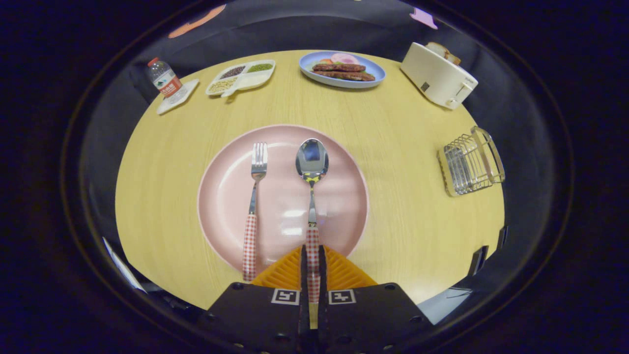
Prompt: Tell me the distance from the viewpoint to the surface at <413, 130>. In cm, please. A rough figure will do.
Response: About 25 cm.

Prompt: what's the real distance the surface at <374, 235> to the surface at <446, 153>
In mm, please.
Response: About 204 mm.

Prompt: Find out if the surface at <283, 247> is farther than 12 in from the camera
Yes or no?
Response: No.

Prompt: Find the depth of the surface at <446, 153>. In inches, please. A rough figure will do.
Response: About 8 in.

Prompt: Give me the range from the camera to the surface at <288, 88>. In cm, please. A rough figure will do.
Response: About 26 cm.

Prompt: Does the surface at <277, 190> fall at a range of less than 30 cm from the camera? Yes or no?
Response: Yes.

